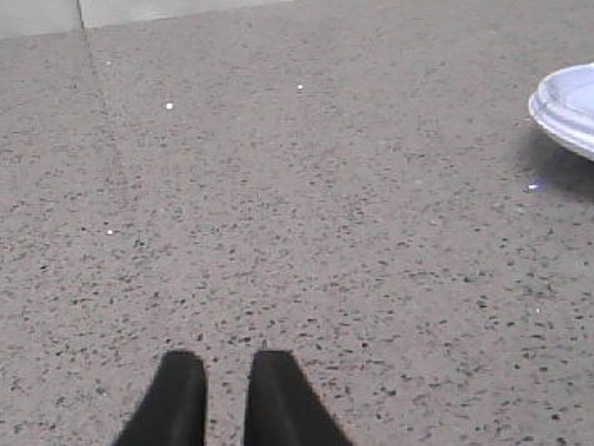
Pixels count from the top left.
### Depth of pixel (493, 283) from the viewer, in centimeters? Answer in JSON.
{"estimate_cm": 27.1}

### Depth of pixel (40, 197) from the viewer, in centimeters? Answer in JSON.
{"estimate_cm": 36.3}

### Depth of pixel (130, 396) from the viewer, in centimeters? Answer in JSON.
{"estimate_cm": 24.0}

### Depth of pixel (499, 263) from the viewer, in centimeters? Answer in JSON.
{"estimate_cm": 28.0}

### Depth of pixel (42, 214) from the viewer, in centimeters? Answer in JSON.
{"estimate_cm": 34.8}

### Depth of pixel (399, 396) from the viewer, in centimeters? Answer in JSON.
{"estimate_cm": 23.0}

